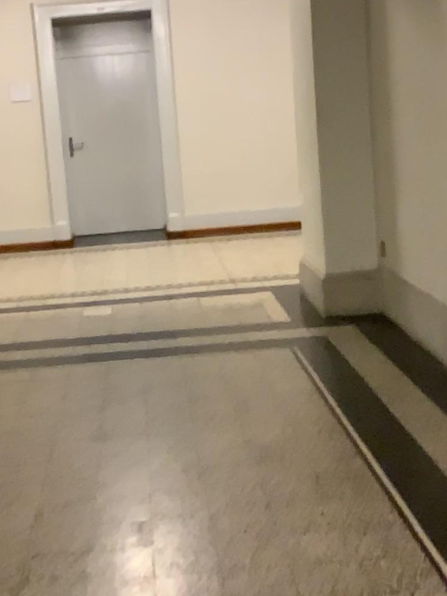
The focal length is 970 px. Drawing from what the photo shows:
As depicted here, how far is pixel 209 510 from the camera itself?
3.38 meters

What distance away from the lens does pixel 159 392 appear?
472 cm

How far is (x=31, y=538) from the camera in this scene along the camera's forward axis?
321cm

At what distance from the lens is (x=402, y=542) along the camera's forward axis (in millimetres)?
3090

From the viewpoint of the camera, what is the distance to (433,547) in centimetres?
306

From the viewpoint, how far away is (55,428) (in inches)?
168

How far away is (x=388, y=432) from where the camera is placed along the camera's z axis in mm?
4018
